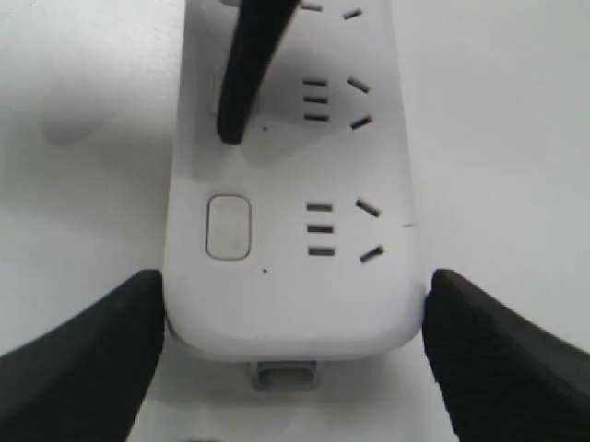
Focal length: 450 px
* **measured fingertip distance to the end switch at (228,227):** 0.031 metres.
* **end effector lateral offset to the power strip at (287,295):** 0.003 metres to the left.
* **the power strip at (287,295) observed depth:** 0.112 metres.
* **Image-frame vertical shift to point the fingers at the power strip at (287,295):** Up.
